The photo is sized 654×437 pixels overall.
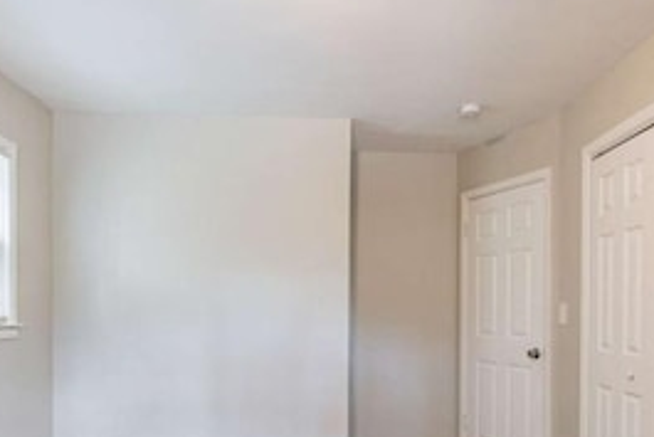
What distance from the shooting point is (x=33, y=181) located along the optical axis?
11.6 feet

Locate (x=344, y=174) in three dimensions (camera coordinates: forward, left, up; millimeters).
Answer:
(3758, -132, 235)

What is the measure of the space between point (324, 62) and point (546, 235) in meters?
1.75

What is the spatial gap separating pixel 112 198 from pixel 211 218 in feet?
2.08

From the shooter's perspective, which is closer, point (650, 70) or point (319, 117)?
point (650, 70)

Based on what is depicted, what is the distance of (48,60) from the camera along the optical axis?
3099mm

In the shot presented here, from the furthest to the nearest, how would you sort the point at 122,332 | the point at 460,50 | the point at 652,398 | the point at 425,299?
the point at 425,299 > the point at 122,332 > the point at 460,50 > the point at 652,398

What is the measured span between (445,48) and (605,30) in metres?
0.70

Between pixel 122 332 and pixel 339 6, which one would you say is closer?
pixel 339 6

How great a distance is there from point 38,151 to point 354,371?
262cm

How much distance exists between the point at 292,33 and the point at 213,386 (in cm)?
215

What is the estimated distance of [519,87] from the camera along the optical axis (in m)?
3.23

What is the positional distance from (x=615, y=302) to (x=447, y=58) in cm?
147

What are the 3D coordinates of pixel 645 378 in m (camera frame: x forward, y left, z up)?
(2.37, -1.46, -0.74)

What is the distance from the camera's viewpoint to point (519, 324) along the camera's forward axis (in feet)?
12.2

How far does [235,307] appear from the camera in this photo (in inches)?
143

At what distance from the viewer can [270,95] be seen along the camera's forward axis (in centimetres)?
346

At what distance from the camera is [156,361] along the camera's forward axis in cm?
358

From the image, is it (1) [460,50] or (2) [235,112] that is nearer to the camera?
(1) [460,50]

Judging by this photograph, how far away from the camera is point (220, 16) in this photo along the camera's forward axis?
259 centimetres

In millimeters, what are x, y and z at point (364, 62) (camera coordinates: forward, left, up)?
(2995, -203, 722)

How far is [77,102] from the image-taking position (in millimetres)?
3692

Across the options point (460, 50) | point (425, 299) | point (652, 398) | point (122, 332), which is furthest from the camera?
point (425, 299)
